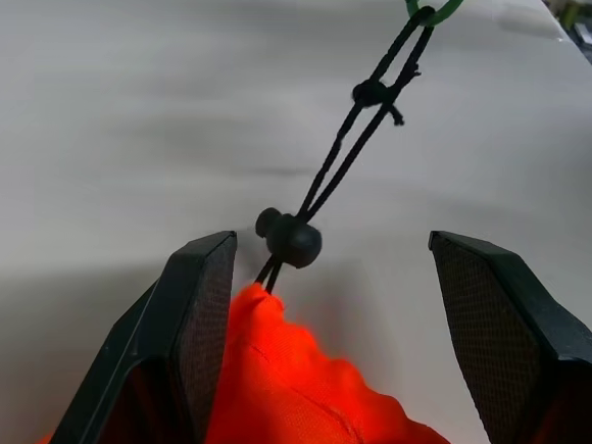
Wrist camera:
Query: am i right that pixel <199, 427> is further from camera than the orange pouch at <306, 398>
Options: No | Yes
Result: No
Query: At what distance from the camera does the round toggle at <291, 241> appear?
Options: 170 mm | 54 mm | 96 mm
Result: 96 mm
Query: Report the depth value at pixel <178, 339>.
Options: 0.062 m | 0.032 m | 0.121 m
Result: 0.062 m
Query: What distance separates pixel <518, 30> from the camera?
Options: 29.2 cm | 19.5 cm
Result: 29.2 cm
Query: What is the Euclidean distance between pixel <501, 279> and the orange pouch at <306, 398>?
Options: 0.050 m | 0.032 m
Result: 0.050 m
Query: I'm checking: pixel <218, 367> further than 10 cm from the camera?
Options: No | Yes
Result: No
